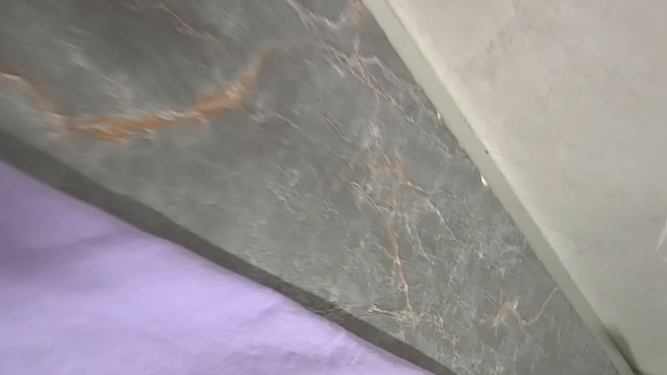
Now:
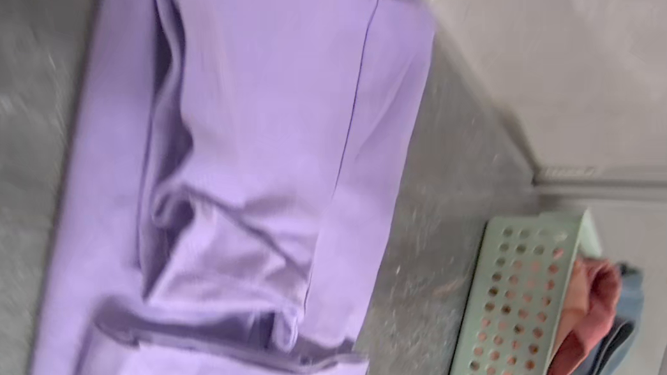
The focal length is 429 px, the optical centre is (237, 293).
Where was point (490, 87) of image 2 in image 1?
[602, 314]
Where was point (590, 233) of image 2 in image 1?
out of view
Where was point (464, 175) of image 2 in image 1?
out of view
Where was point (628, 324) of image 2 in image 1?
out of view
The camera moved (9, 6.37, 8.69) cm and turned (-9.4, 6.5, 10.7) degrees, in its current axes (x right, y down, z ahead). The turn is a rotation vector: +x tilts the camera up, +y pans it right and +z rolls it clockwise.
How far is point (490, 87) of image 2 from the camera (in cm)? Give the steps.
Match in image 1: (602, 314)
Lens distortion: small, but non-square pixels can throw off triangulation
Depth by eye ≈ 43.5 cm
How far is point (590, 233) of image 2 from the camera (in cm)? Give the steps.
Match in image 1: out of view, so can't triangulate
Depth by eye ≈ 44.5 cm
